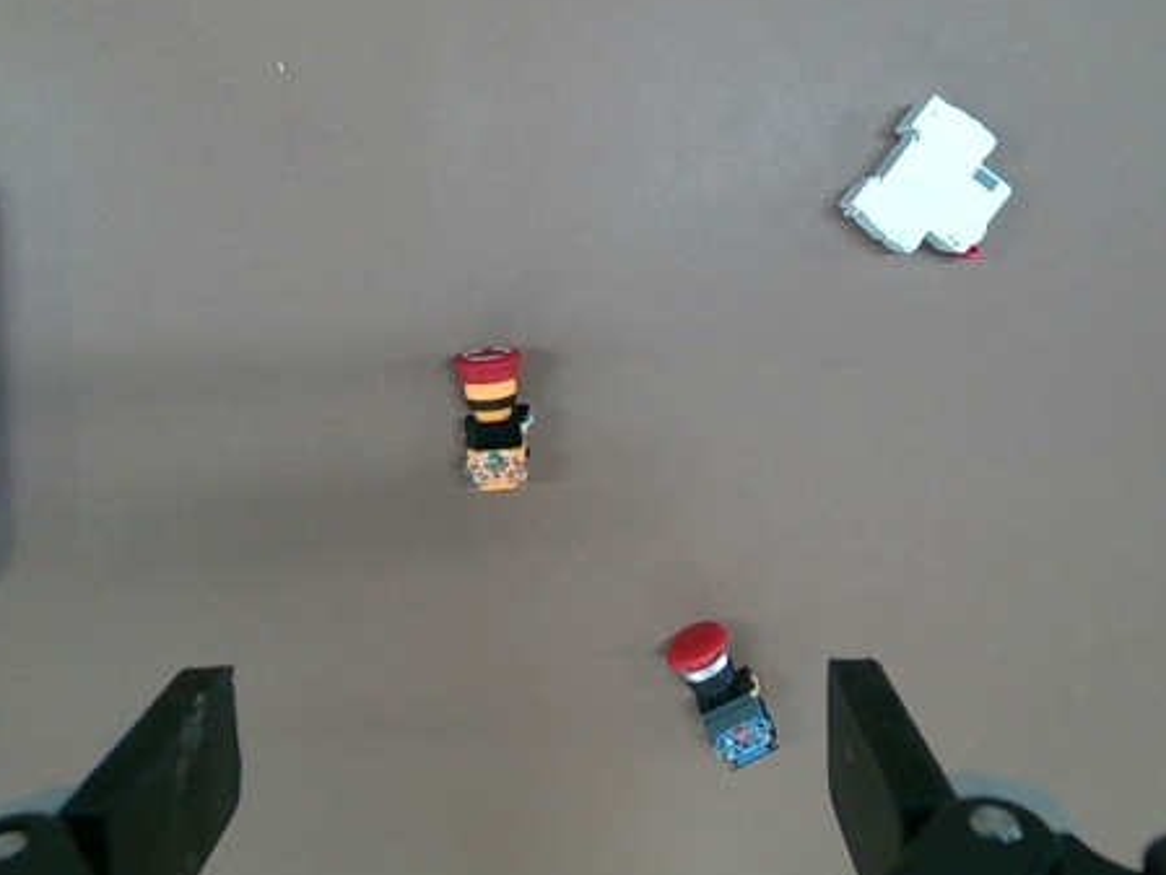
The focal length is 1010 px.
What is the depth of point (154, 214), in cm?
58.2
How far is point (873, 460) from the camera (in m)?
0.590
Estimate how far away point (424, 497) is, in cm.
59.6
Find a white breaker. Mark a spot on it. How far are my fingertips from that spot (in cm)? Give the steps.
Where the fingertips would meet: pixel (531, 681), depth ≈ 16.4 cm
White breaker: pixel (925, 180), depth ≈ 54.1 cm
Forward = object depth - fingertip depth = 54.1 - 16.4 = 37.7 cm
Right of the fingertips ≈ 18.8 cm
Down from the fingertips ≈ -13.3 cm
Distance = √(forward² + right² + down²) = √(37.7² + 18.8² + (-13.3)²) = 44.2 cm
